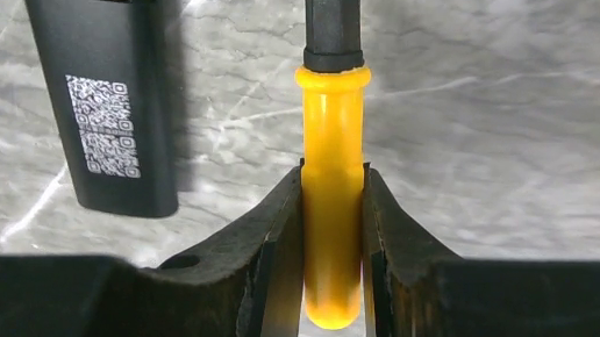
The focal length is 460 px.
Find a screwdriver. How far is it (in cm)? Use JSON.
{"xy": [333, 77], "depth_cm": 10.6}
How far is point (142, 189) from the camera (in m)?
0.170
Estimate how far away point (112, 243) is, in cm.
21.2
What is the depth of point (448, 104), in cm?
16.5
